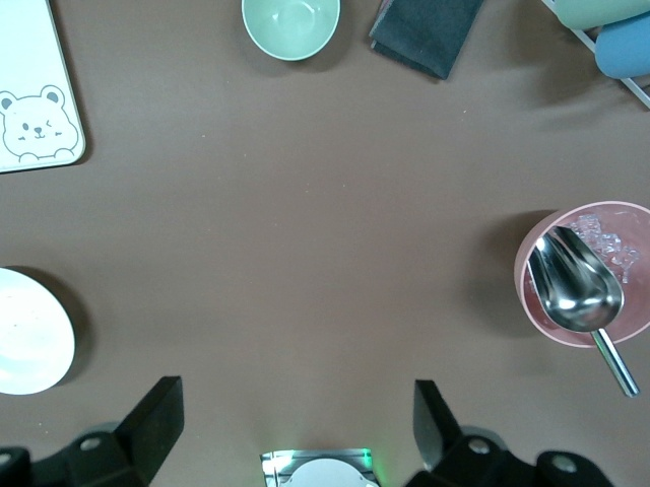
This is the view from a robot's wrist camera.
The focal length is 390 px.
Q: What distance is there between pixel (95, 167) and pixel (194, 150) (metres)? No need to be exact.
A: 0.16 m
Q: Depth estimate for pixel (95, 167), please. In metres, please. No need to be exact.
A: 0.59 m
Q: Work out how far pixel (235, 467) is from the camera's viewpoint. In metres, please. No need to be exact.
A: 0.71 m
